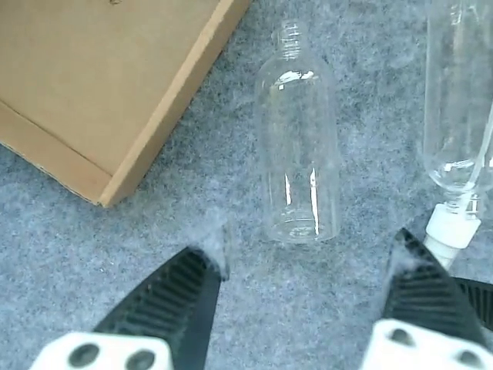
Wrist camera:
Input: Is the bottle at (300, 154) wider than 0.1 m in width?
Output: No.
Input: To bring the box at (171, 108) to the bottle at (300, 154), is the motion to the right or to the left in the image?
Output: Right.
